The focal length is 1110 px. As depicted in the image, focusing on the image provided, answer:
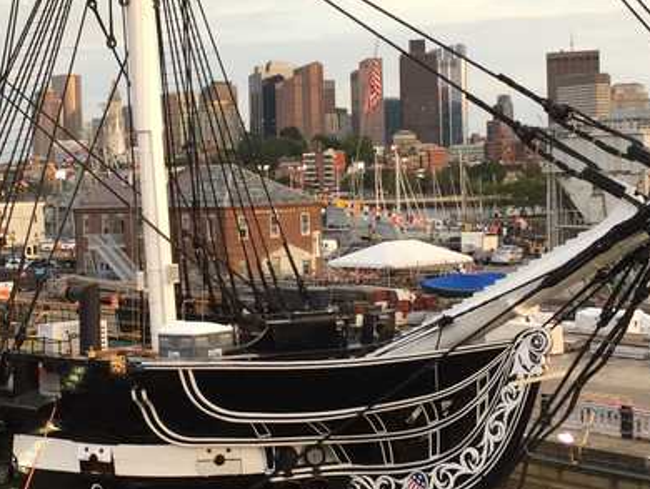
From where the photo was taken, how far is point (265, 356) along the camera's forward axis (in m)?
15.3

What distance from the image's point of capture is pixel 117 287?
22741 mm

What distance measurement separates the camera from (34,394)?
15.6 metres

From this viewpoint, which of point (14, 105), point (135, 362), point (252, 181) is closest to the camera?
point (135, 362)

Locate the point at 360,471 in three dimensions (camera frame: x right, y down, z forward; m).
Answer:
(0.45, 3.06, 15.37)

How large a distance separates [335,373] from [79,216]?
35931 mm

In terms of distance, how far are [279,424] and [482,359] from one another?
2.96m

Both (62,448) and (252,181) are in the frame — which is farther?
(252,181)

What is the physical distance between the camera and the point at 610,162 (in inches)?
1626

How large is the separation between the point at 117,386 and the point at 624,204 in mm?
6829

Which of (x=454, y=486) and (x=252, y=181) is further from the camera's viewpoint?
(x=252, y=181)

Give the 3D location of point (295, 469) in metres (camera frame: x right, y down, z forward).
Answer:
(-0.42, 3.02, 15.13)

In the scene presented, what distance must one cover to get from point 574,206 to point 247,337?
28.2 metres

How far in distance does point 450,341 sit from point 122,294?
968 centimetres

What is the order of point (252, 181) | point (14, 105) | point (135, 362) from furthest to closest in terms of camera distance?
1. point (252, 181)
2. point (14, 105)
3. point (135, 362)

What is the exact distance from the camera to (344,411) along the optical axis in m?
15.1

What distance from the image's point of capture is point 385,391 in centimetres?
1518

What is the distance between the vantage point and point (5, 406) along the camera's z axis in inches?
612

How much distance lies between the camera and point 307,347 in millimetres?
16579

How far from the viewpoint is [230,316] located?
19.4 metres

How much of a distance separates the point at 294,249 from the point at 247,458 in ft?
113

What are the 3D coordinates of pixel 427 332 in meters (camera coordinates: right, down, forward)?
(1.33, 1.16, 15.03)

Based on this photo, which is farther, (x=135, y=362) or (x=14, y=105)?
(x=14, y=105)
